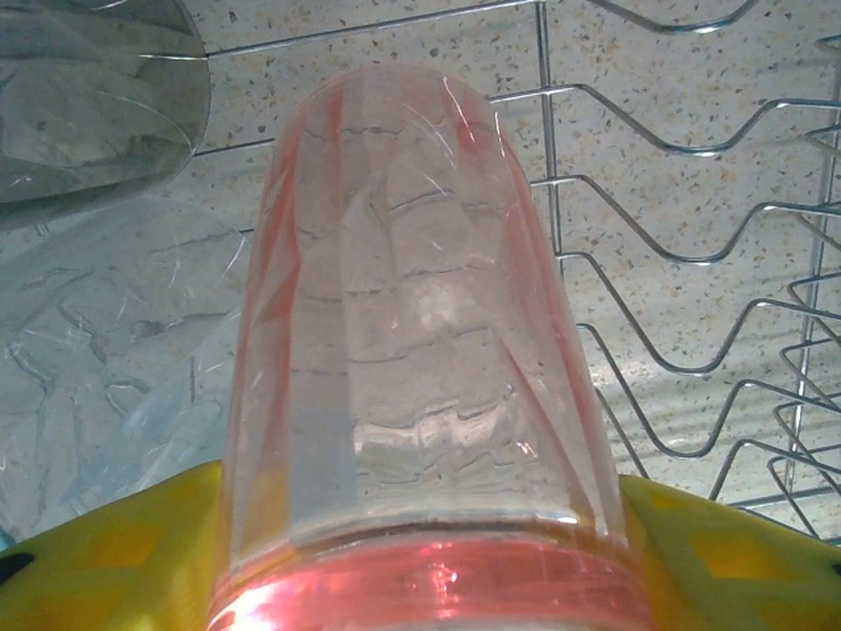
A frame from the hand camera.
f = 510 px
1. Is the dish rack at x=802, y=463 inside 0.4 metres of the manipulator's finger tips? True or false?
True
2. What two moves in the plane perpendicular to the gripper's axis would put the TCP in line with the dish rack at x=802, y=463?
Right by 0.209 metres, down by 0.129 metres
